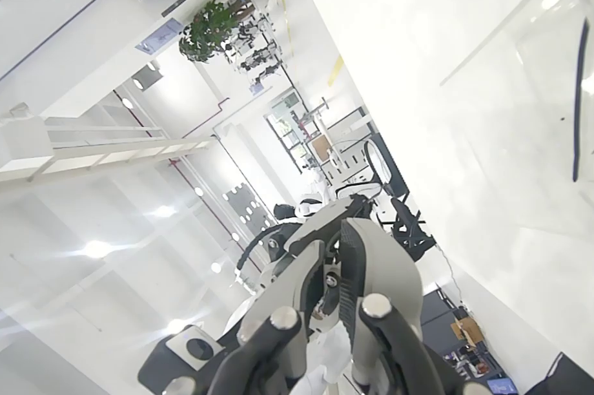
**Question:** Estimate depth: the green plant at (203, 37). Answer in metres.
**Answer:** 4.746 m

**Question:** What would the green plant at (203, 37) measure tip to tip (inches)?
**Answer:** 41.4 in

